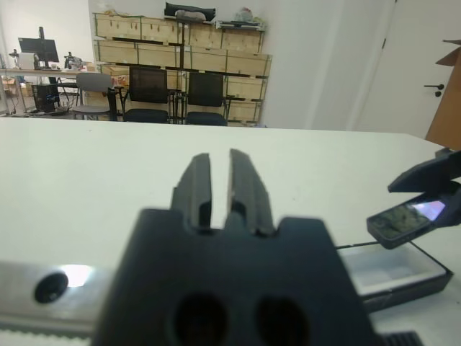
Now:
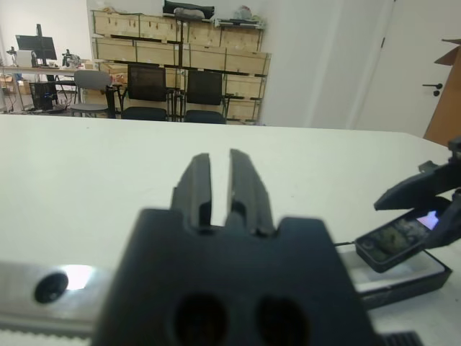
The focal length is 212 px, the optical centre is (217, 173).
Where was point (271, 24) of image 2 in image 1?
[272, 26]
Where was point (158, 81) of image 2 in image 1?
[160, 83]
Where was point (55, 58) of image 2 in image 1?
[57, 60]
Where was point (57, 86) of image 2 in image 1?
[59, 88]
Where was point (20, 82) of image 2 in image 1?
[22, 84]
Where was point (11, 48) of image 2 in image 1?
[14, 51]
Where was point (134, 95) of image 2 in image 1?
[135, 97]
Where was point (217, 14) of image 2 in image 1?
[218, 16]
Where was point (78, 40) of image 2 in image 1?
[80, 42]
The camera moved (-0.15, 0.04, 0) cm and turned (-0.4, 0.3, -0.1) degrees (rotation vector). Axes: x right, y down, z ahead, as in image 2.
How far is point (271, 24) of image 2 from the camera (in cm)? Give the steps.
Match in image 1: (272, 26)
Lens distortion: small
With the camera's turn undone = (272, 26) rotated by (0.4, -0.3, 0.1) degrees = (271, 24)
Shift in x = 271 − 271 = 0 px, too small to triangulate
Estimated depth ≈ 241.5 cm
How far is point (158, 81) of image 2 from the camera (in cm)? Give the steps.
Match in image 1: (160, 83)
Lens distortion: small
With the camera's turn undone = (160, 83) rotated by (0.4, -0.3, 0.1) degrees = (159, 81)
Shift in x = 159 − 158 = 1 px, too small to triangulate
Estimated depth ≈ 219.5 cm
